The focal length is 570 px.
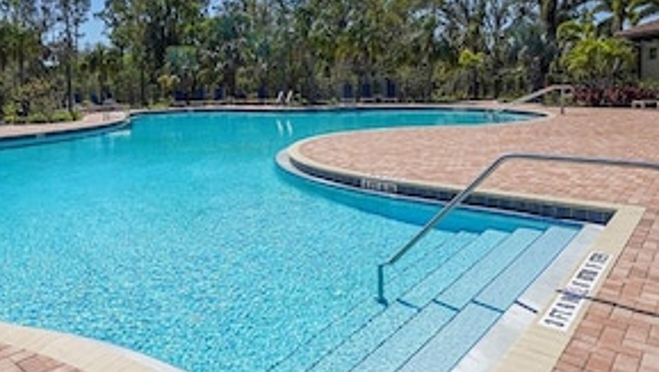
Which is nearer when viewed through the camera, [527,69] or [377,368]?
[377,368]

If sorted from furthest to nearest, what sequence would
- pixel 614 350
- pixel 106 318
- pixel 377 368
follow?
pixel 106 318 > pixel 377 368 > pixel 614 350

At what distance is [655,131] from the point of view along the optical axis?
1328 centimetres

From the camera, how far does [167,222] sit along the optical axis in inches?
285

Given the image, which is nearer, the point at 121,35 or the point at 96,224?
the point at 96,224

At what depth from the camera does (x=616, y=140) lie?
1180cm

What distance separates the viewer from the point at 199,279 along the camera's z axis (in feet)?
17.7

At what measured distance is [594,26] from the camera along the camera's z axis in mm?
26473

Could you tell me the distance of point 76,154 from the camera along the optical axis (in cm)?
1332

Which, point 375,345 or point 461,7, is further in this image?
point 461,7

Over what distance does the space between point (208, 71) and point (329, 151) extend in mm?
18496

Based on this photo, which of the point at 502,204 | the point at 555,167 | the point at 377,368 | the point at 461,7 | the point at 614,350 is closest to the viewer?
the point at 614,350

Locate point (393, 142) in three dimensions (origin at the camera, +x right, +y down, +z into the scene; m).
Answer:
(1.24, -0.97, 12.07)

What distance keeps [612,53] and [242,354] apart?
2127cm

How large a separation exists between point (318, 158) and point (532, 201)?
4.05m

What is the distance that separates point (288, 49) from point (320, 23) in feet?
7.52

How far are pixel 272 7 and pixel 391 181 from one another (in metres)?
26.3

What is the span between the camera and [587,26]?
25.1 meters

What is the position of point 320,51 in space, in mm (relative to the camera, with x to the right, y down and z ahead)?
(-532, -6282, 25714)

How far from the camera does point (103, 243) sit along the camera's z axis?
641 cm

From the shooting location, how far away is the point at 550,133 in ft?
43.7

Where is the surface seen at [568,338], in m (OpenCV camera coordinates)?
(1.20, 0.76, 3.31)

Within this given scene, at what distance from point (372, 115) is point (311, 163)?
1422 cm
